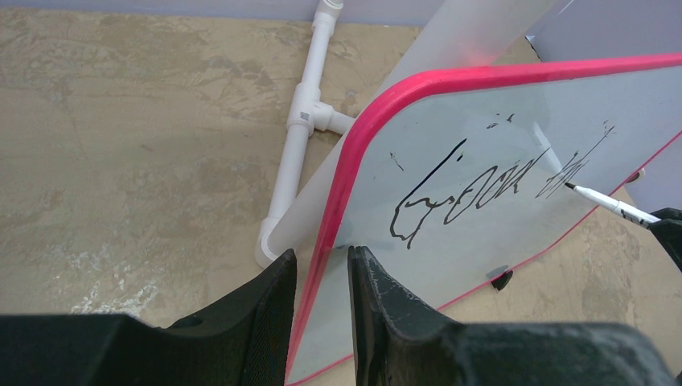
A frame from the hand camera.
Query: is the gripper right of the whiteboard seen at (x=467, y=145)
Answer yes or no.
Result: No.
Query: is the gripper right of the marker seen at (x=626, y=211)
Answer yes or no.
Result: No.
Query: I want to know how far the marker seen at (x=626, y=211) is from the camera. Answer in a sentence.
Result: I'd estimate 24.9 centimetres.
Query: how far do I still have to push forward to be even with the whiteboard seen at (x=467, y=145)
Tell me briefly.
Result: Something like 2.4 centimetres.
